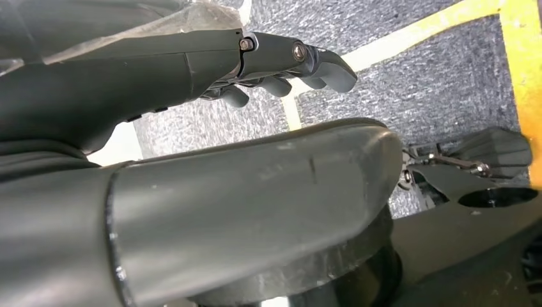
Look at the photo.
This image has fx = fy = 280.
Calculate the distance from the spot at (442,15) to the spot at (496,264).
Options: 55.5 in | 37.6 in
37.6 in
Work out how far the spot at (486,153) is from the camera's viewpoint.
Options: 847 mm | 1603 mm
847 mm
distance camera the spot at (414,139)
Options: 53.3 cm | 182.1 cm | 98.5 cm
98.5 cm
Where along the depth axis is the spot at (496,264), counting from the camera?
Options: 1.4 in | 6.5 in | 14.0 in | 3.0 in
6.5 in
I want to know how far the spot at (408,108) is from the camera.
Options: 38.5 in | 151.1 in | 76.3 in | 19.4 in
38.5 in
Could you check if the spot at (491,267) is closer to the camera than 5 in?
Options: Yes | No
No
